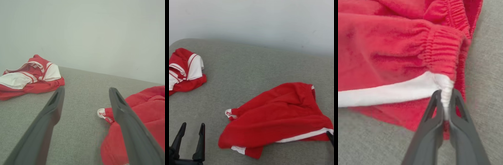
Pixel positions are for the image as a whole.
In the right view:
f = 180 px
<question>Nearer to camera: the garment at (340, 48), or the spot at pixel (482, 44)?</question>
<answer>the garment at (340, 48)</answer>
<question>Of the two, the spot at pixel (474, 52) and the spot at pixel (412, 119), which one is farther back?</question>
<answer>the spot at pixel (474, 52)</answer>
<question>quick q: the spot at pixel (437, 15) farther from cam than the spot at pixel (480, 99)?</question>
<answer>yes</answer>
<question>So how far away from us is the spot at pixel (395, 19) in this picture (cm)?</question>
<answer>13.2 centimetres</answer>
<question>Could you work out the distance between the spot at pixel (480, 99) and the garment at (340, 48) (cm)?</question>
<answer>11.6 centimetres</answer>
